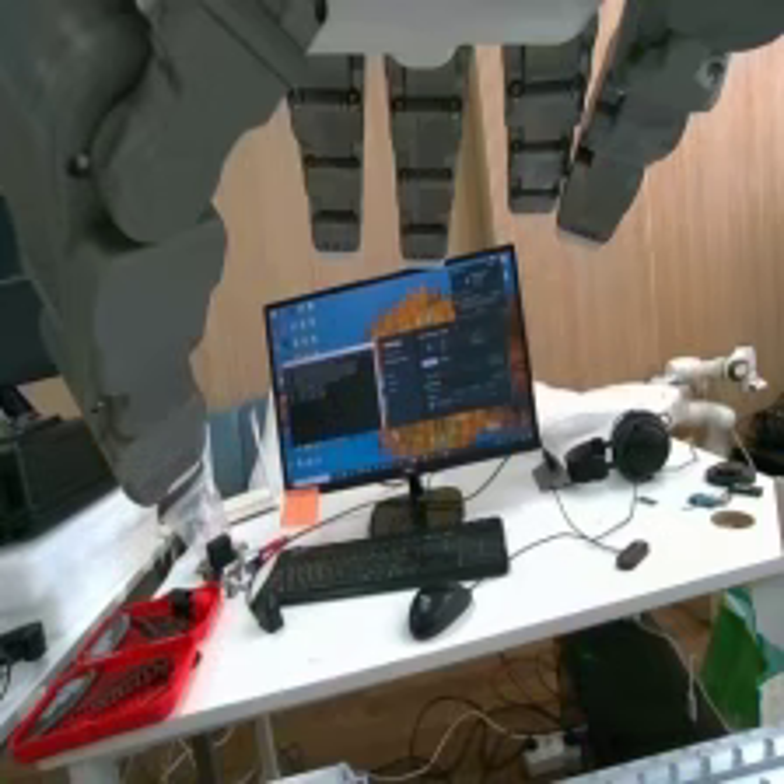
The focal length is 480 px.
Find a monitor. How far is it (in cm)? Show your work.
Pixel: (411, 372)
Edges: (276, 388), (526, 357)
Size in pixels = √((526 − 276)² + (388 − 357)²) = 252 px
True size ≈ 52.8 cm
Depth = focal length × true size / size in pixels = 480 × 52.8 / 252 = 100.6 cm
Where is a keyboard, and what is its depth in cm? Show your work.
Pixel: (477, 547)
Edges: (267, 581), (505, 545)
Size in pixels = √((505 − 267)² + (581 − 545)²) = 241 px
True size ≈ 42.8 cm
Depth = focal length × true size / size in pixels = 480 × 42.8 / 241 = 85.2 cm
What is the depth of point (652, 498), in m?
0.890
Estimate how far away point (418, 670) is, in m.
0.636
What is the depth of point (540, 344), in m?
2.535
